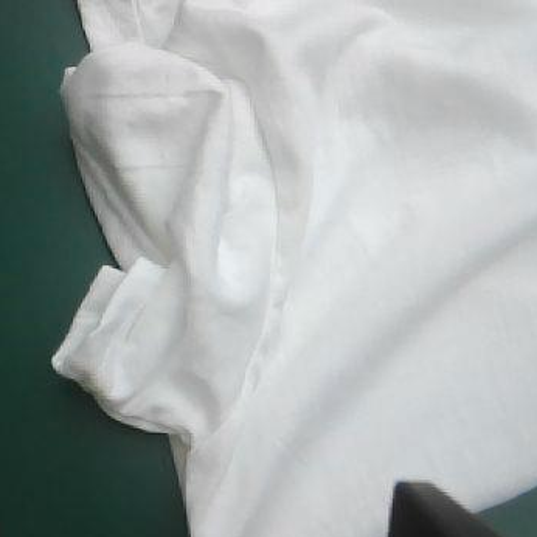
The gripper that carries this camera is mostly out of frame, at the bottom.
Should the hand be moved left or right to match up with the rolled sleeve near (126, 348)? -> left
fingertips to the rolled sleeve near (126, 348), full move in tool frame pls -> Left 0.023 m, then down 0.033 m, then forward 0.162 m
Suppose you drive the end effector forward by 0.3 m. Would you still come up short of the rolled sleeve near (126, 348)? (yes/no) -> No
